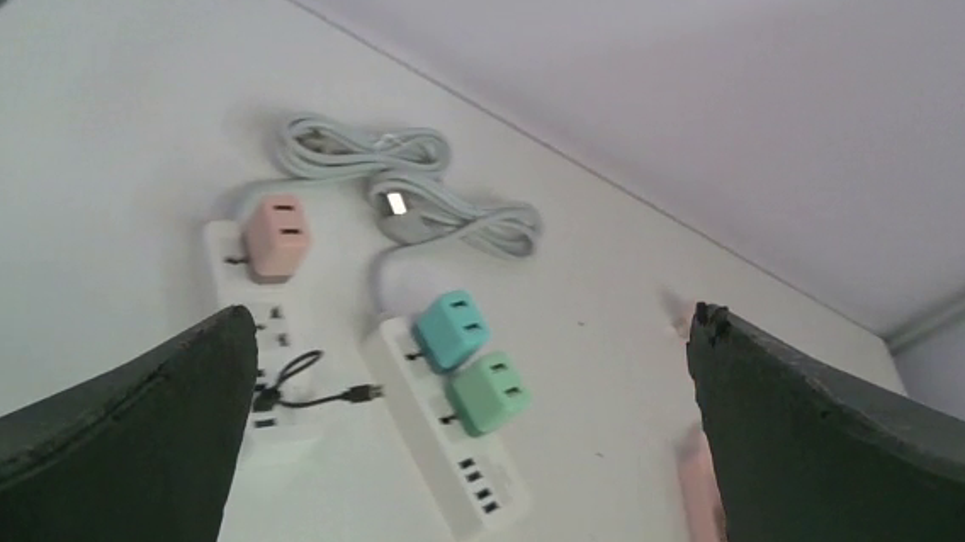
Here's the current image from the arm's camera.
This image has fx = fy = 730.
Test: the plug at column 488, row 395 width greater than 0.024 m? (Y/N)
Y.
What's the distance to the plug at column 488, row 395 from the camera position? Roughly is fine.
About 0.47 m.
What distance separates the pink power strip at column 694, row 479 from the plug at column 488, row 395? Roughly is fine.
About 0.25 m.
